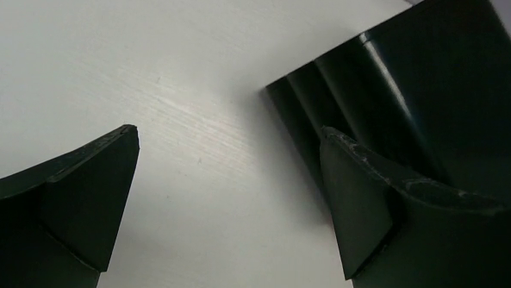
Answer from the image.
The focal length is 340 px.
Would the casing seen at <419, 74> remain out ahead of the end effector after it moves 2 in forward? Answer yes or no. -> Yes.
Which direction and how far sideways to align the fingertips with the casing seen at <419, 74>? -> Right by 149 mm.
